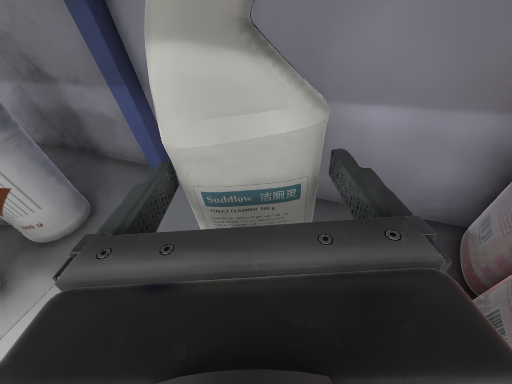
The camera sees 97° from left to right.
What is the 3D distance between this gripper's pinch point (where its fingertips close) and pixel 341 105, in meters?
0.11

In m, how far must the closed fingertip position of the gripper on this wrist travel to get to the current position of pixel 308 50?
0.11

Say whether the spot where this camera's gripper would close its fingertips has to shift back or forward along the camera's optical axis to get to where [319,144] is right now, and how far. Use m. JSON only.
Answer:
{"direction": "back", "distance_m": 0.042}

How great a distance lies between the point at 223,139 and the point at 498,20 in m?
0.18

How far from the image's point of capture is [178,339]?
49mm

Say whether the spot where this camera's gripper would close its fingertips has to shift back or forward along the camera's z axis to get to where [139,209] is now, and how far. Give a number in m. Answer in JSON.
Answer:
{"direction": "back", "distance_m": 0.049}

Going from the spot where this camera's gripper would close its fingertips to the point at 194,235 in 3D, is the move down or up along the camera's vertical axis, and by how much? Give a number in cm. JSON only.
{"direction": "down", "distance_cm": 3.2}

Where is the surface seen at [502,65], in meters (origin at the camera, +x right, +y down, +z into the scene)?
(0.163, -0.084, 0.150)

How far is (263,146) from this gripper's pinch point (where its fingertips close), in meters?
0.05

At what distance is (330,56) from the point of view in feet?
0.60

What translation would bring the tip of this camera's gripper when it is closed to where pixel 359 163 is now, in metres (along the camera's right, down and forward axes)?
(0.111, -0.012, 0.074)

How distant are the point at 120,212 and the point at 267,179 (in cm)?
7.7

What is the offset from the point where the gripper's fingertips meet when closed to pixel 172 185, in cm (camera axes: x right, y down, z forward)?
(-5.4, 1.3, -0.8)

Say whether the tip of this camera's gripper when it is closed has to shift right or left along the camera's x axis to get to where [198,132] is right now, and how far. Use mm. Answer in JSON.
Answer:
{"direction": "left", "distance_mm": 25}

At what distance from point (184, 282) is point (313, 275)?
3.6cm

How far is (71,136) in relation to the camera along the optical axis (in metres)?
0.41

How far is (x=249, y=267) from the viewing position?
64 mm

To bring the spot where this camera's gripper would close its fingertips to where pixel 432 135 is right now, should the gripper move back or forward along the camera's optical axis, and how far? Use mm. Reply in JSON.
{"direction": "forward", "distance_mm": 31}

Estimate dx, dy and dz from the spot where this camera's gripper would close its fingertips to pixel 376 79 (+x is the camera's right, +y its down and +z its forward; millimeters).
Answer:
(99, -73, 18)

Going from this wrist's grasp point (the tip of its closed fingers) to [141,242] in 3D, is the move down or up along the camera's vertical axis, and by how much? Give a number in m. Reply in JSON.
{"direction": "down", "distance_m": 0.034}
